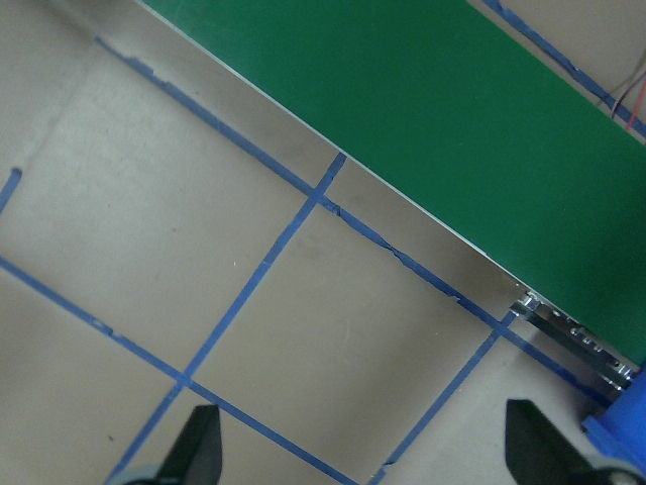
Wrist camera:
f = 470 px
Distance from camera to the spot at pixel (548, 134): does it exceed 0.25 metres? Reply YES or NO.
YES

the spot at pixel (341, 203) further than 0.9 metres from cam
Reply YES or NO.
NO

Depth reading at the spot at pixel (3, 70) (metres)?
Approximately 0.439 metres.

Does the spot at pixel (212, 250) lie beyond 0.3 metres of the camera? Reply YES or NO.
YES

